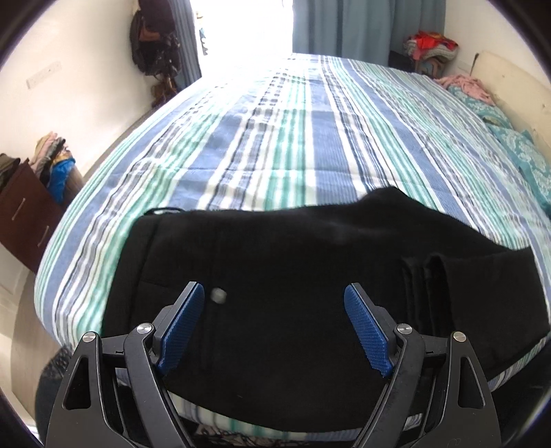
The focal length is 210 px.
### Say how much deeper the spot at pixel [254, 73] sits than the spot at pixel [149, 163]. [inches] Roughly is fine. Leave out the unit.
15

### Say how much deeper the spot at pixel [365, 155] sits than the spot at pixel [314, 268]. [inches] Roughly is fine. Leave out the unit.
6

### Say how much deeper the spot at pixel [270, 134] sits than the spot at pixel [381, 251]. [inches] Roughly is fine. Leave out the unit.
7

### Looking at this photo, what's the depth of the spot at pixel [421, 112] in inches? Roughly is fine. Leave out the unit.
21

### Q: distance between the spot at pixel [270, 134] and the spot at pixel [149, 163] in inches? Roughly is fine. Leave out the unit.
9

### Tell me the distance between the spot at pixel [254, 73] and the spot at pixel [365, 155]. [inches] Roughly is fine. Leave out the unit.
27

